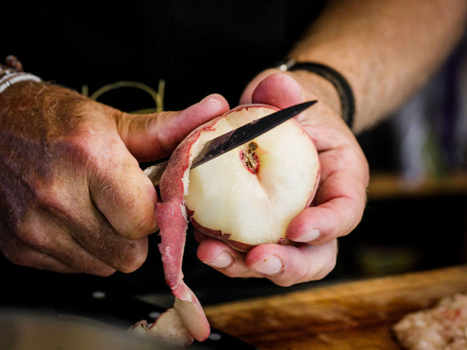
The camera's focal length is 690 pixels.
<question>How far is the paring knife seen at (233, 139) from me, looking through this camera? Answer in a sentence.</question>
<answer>Relative to the camera, the paring knife seen at (233, 139) sits at a depth of 37.5 centimeters.</answer>
